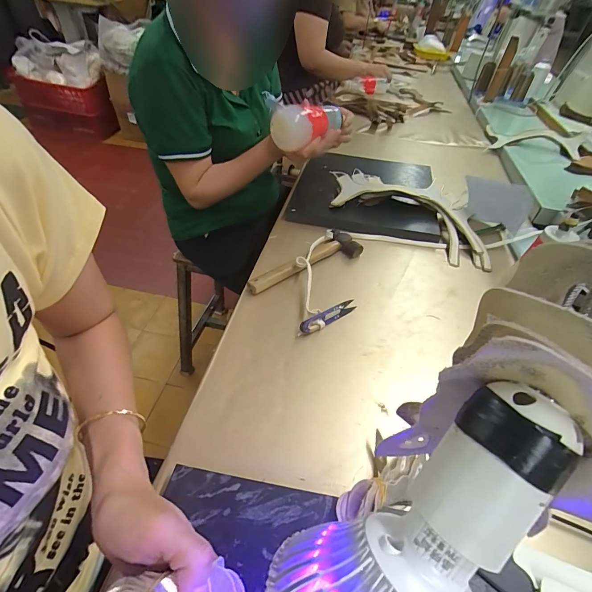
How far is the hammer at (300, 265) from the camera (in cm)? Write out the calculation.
Edge pixels: (247, 287), (362, 245)
True span parallel to the image plane ≈ 20.9 cm
Span in pixels = √((362 − 247)² + (287 − 245)²) = 122 px
Focal length ≈ 340 px
Depth = focal length × true span / span in pixels = 340 × 20.9 / 122 = 58.2 cm
